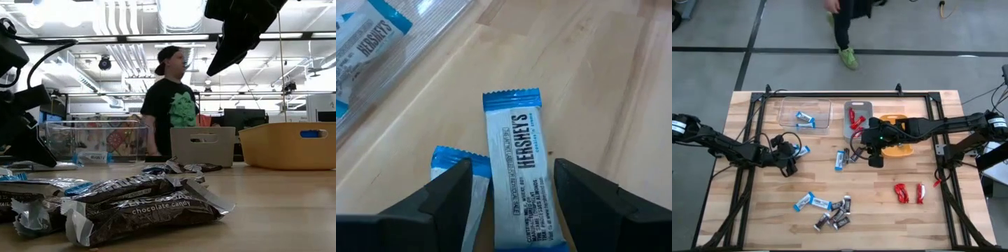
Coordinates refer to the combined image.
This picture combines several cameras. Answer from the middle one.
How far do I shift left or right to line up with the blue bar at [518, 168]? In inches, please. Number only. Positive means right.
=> 0.1
